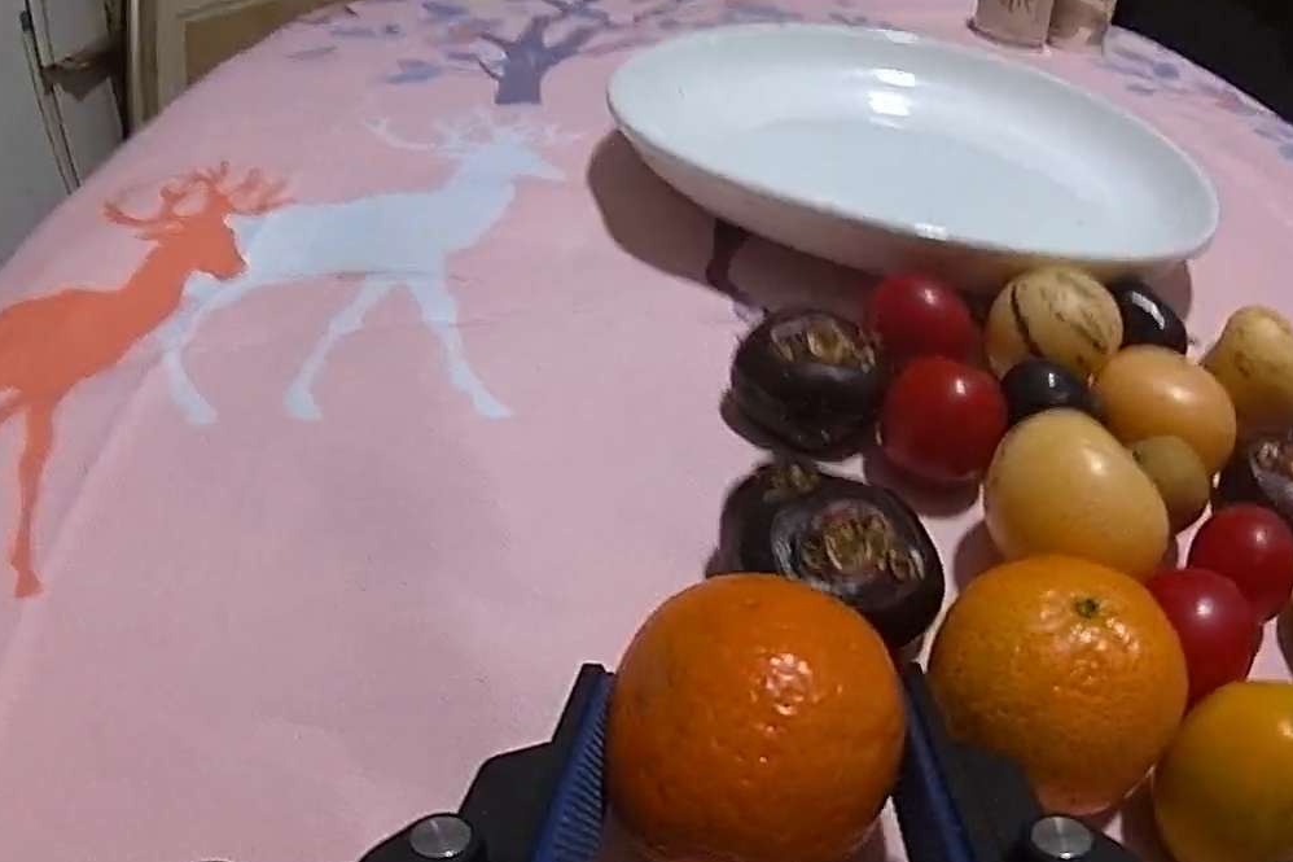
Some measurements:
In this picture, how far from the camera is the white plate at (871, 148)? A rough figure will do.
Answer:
33 cm
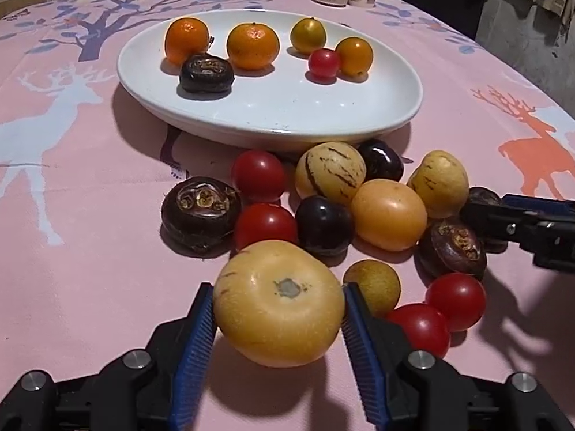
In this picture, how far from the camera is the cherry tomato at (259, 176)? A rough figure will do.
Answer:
19 cm
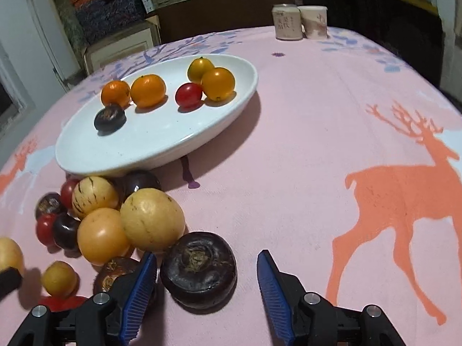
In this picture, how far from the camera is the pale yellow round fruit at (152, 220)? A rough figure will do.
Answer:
12 cm
